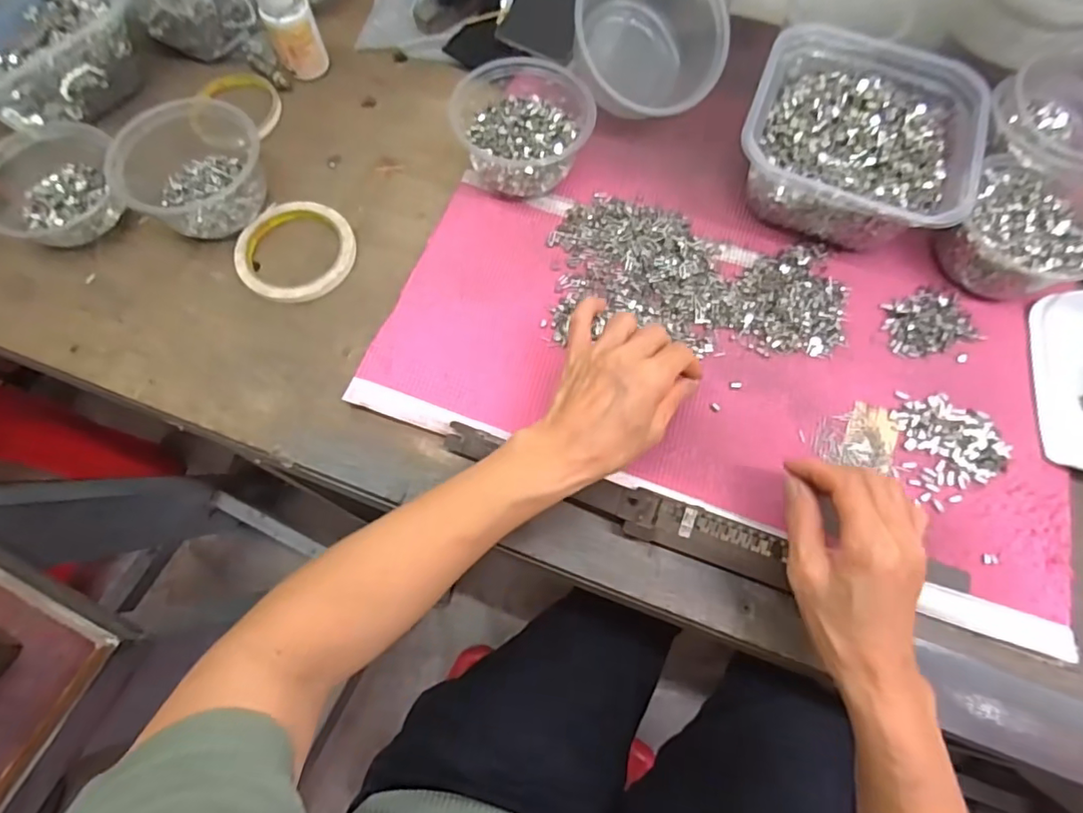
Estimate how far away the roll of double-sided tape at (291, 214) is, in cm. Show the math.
Opposite edges: (233, 252), (357, 252)
Real span ≈ 10.5 cm
Span in the image = 357 - 233 = 124 px
Focal length ≈ 550 px
Distance = focal length · real span / span in the image = 550 · 10.5 / 124 = 46.6 cm
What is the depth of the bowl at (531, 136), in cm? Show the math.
Opposite edges: (449, 118), (596, 118)
Real span ≈ 12.8 cm
Span in the image = 596 - 449 = 147 px
Distance = focal length · real span / span in the image = 550 · 12.8 / 147 = 47.9 cm
